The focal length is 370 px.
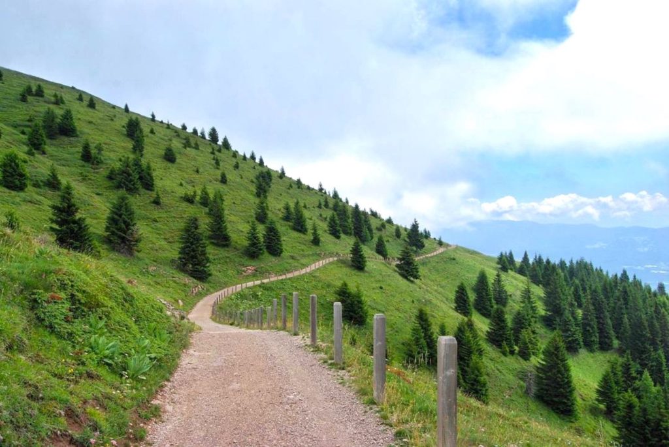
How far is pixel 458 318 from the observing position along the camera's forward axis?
67.5 metres

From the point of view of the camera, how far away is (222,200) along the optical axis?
76.9m

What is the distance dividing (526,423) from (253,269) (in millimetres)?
51240

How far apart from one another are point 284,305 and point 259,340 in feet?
11.7

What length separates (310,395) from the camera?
785 centimetres

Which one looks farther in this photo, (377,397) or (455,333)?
(455,333)

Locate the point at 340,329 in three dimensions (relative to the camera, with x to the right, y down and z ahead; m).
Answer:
(0.17, 2.89, 10.16)

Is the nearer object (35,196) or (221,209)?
(35,196)

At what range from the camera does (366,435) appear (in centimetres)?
595

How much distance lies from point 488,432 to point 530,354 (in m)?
73.9

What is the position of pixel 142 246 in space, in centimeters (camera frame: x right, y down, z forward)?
(-2597, 309, 5025)

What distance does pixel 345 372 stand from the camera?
945 cm

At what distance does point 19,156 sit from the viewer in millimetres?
49094

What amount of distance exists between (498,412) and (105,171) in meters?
77.9

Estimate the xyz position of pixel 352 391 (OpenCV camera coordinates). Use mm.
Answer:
(388, 3622, 8031)

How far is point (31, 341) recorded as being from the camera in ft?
21.4

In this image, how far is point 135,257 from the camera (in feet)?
151

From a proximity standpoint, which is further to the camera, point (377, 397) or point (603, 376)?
point (603, 376)

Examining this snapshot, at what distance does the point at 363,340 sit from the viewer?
45.0 feet

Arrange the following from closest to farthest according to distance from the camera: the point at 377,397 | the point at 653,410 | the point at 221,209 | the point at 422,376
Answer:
the point at 377,397 → the point at 422,376 → the point at 653,410 → the point at 221,209

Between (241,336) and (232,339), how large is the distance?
3.17ft

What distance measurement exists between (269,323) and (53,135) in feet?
273

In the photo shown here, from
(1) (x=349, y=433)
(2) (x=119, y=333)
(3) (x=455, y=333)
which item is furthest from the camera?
(3) (x=455, y=333)
